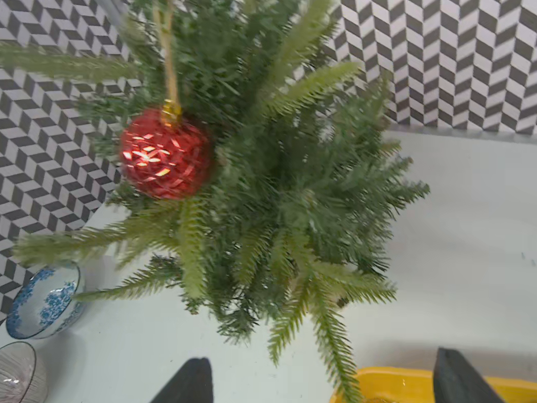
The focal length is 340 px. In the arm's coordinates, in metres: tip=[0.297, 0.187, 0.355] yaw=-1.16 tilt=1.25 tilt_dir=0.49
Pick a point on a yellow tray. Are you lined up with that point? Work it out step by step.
Yellow tray: at (396, 390)
Going straight down, the gripper lands: below the picture
Error right in the picture ~ 0.031 m
Error up in the picture ~ 0.076 m
Picture right, in the arm's axes = (cos(yaw), sin(yaw)) = (cos(-1.16), sin(-1.16)) = (0.399, -0.917)
Picture up, in the arm's axes = (-sin(yaw), cos(yaw)) = (0.917, 0.399)
Move = error right * picture right + error up * picture up = 0.031 * (0.399, -0.917) + 0.076 * (0.917, 0.399) = (0.082, 0.002) m
Goal = tip + move = (0.297, 0.187) + (0.082, 0.002) = (0.379, 0.189) m
Length of the move = sqrt(0.082**2 + 0.002**2) = 0.082 m
Lined up (within 0.02 m)? 0.082 >= 0.02, so no
